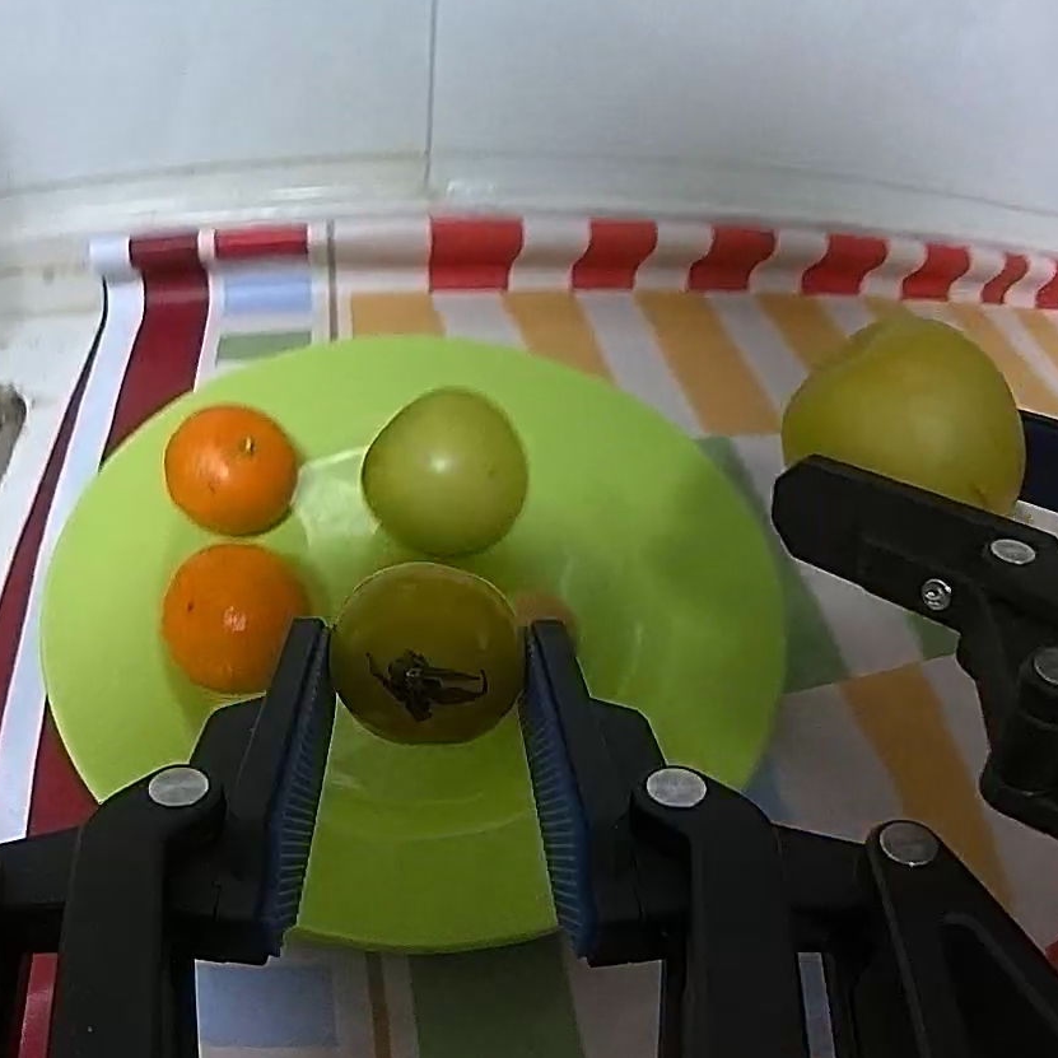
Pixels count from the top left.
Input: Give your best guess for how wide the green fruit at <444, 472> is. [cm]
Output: 5.0 cm
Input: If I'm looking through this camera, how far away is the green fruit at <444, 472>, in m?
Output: 0.221 m
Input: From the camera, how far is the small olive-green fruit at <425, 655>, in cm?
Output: 10.9 cm
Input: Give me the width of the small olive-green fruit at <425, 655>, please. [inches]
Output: 1.1 in
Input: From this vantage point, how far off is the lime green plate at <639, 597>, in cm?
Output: 23.1 cm
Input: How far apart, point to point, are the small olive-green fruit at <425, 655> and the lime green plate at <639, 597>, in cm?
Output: 14.0 cm
